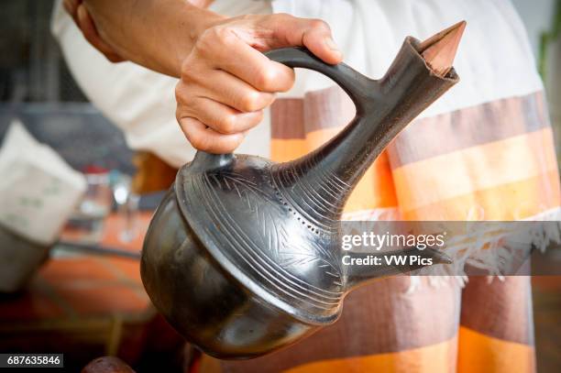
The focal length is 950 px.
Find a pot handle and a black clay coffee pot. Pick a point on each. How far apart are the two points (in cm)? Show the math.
Pot handle: pixel (317, 65), depth ≈ 61.7 cm
Black clay coffee pot: pixel (276, 221), depth ≈ 62.8 cm
Offset in the image plane ≈ 10.5 cm
Depth offset = 62.8 − 61.7 = 1.1 cm
Total distance = √(offset in the image plane² + depth offset²) = √(10.5² + 1.1²) = 10.6 cm
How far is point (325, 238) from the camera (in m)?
0.643
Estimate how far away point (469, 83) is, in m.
0.798
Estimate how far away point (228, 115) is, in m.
0.649
